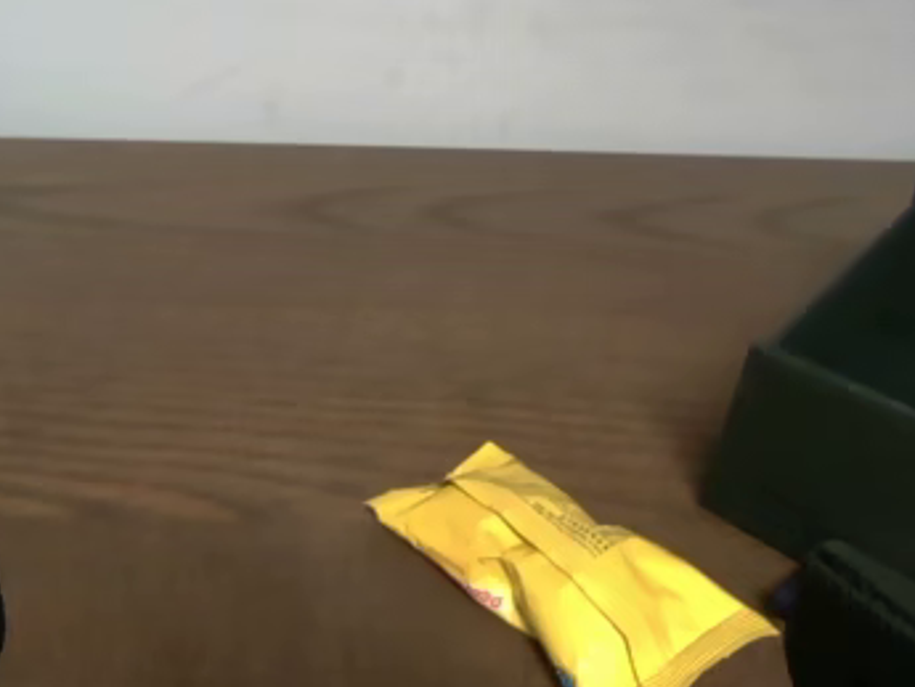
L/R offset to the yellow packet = right by 7.5 cm
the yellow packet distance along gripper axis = 11.2 cm
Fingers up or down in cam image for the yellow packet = down
